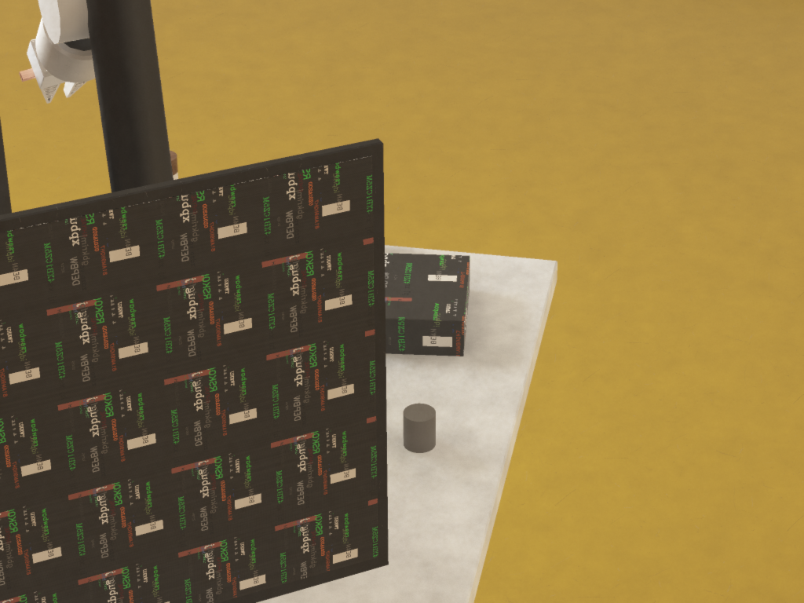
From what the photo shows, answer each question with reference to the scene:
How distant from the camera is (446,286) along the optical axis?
2160 millimetres

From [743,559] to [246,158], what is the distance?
1.542 m

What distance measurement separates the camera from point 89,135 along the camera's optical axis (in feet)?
13.449

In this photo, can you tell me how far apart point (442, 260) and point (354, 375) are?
2.413 ft

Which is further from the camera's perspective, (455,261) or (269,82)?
(269,82)

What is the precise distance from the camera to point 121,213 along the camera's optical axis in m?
1.337

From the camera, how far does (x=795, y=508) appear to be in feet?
9.785

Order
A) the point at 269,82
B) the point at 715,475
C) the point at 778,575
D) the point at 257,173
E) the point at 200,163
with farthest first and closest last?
the point at 269,82, the point at 200,163, the point at 715,475, the point at 778,575, the point at 257,173

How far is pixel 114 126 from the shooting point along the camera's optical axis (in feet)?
5.795

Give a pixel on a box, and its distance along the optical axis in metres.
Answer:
(426, 304), 2.129 metres

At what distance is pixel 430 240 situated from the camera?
3704mm

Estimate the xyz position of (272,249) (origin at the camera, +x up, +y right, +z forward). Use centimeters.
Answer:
(3.7, -9.3, 140.2)

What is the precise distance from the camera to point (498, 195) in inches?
151.86

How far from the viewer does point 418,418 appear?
1954 mm

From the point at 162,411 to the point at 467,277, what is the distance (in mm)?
795

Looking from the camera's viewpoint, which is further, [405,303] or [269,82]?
[269,82]

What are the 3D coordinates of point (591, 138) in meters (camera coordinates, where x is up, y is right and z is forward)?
(0.338, 0.393, 4.072)

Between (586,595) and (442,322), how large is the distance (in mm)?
842
